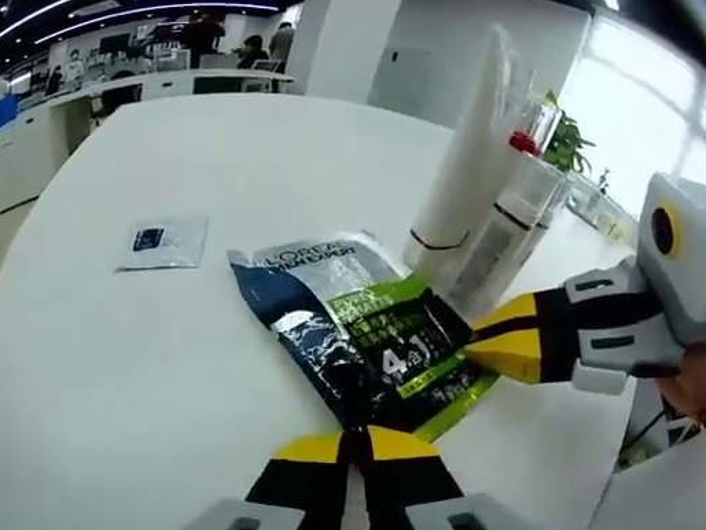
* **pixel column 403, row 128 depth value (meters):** 0.788
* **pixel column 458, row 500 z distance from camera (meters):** 0.051
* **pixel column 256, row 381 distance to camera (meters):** 0.122
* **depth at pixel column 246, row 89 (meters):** 2.447
